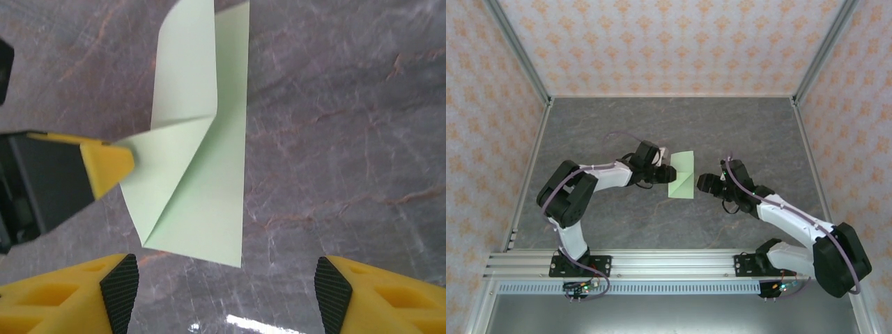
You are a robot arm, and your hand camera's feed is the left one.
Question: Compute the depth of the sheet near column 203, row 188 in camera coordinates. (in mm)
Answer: Approximately 204 millimeters.

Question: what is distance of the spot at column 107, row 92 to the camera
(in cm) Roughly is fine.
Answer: That's 29 centimeters.

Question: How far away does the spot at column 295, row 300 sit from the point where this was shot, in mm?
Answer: Somewhere near 159 millimeters.

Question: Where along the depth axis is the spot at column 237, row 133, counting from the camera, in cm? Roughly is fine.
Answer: The camera is 19 centimeters from the spot at column 237, row 133.

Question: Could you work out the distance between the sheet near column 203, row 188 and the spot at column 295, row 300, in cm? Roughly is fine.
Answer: My estimate is 10 centimeters.

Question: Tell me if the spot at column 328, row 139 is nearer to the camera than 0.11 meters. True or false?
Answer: false

